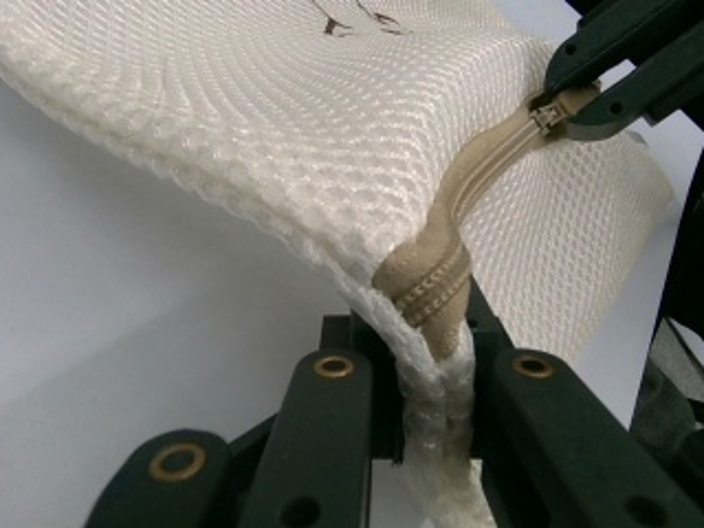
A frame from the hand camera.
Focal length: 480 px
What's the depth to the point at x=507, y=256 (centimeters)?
15.0
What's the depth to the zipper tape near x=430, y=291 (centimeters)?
7.3
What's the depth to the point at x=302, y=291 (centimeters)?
11.2
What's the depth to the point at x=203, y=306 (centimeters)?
10.5
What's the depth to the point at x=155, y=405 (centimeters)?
8.8
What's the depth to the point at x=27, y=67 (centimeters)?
9.1
